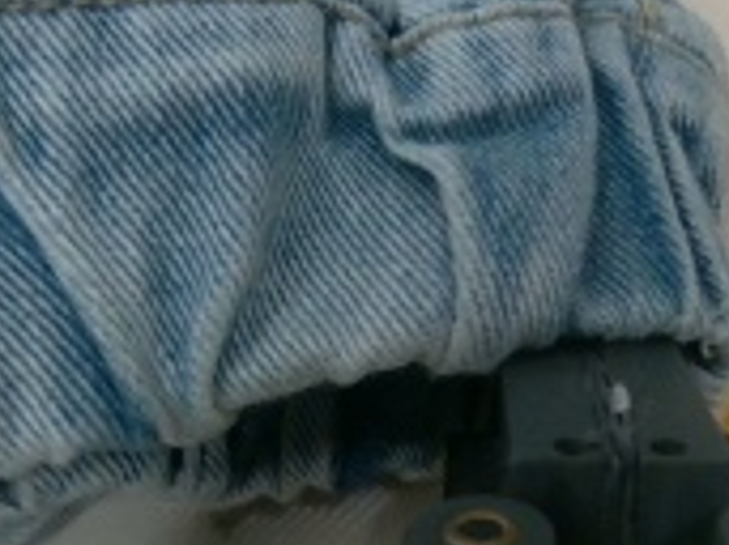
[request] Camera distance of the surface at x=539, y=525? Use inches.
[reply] 2.7 inches.
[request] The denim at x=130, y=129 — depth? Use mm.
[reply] 79 millimetres.
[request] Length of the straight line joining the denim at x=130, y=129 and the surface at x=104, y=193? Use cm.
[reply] 0.6 centimetres.
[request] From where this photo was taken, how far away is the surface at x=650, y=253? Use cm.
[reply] 9.2 centimetres.
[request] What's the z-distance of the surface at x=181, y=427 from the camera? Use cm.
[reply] 8.3 centimetres.
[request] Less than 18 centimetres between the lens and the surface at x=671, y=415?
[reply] Yes.
